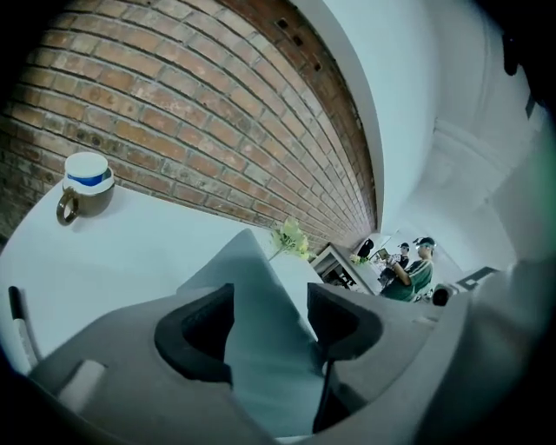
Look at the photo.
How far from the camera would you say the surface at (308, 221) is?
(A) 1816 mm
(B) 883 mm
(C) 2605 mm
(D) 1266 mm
B
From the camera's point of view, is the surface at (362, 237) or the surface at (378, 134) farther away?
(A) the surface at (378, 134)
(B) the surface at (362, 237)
B
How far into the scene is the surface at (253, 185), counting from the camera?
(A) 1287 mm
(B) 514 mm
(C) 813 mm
B
